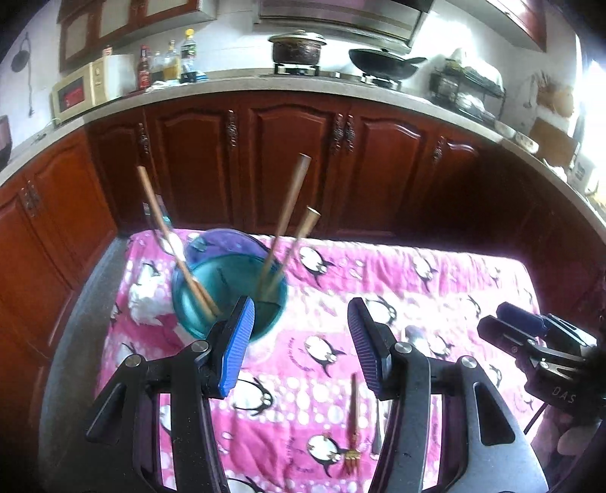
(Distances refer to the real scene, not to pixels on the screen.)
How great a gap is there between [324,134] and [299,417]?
861 millimetres

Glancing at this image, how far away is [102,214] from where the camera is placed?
0.910 m

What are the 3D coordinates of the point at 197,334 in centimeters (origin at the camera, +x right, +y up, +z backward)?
(-9.5, -8.0, -19.1)

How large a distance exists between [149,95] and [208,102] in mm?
265

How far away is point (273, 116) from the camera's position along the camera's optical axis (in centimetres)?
75.1

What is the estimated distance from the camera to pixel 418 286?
0.359m

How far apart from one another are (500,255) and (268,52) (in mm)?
1602

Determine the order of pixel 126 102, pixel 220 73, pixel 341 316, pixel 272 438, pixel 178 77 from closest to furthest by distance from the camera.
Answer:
1. pixel 272 438
2. pixel 341 316
3. pixel 126 102
4. pixel 178 77
5. pixel 220 73

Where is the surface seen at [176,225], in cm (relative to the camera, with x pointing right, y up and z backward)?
(-63.9, 11.9, -108.7)

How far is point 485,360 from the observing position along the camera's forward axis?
26.9 cm

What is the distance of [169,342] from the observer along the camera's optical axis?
27.7 centimetres

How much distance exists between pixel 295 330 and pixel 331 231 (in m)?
0.850

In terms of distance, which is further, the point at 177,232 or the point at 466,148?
the point at 466,148

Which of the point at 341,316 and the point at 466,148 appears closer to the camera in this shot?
the point at 341,316

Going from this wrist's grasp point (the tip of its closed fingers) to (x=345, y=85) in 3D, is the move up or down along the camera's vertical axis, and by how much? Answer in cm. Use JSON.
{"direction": "up", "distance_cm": 59.6}

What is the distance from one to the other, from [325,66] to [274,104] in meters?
0.638

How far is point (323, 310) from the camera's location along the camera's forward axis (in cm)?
34.4

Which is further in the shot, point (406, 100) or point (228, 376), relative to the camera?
point (406, 100)

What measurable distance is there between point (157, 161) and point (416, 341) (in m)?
1.093

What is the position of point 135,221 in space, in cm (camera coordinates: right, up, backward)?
(-90.8, 14.7, -105.0)

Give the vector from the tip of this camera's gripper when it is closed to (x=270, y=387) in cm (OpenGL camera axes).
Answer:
(-3.7, -14.1, -12.6)

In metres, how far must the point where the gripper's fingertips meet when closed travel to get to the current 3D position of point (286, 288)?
0.109

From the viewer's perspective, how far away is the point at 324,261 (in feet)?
1.187

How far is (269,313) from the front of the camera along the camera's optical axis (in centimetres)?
22.4

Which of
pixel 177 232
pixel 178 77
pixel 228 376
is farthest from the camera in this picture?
pixel 178 77

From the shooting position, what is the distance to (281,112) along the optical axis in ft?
2.429

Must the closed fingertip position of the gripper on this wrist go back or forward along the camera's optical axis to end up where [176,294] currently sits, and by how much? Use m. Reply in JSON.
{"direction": "forward", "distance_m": 0.078}
